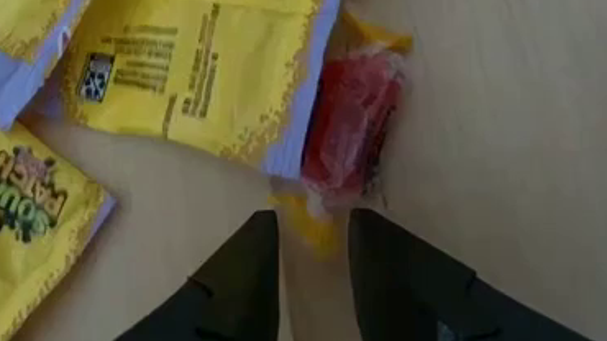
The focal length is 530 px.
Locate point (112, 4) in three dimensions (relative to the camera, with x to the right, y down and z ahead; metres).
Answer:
(-0.048, -0.041, 0.126)

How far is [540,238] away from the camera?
0.106 metres

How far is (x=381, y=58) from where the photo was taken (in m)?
0.113

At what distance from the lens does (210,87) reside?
4.44 inches

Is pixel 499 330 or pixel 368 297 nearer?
pixel 499 330

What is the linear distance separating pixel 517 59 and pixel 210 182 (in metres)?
0.071

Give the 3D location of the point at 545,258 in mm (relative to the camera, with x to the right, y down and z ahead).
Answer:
(46, 16, 105)

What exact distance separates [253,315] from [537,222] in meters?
0.065

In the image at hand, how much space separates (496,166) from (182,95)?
6.7 cm

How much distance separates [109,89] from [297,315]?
7.0cm

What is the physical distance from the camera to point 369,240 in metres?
0.091

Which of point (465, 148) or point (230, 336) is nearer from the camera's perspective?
point (230, 336)

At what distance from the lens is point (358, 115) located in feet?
0.362

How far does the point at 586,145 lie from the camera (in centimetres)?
10.5

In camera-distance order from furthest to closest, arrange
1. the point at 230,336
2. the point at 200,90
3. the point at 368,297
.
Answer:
the point at 200,90 → the point at 368,297 → the point at 230,336

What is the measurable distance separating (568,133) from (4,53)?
0.129 meters

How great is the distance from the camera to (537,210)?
0.349 ft

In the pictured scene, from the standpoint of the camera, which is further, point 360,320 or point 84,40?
point 84,40

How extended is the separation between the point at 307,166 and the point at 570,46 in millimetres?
57

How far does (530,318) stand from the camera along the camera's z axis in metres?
0.066

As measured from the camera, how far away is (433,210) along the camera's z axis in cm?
11.1

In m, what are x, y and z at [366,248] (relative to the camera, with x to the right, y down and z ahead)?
(0.010, 0.013, 0.090)

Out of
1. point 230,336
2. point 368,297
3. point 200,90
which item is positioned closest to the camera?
point 230,336
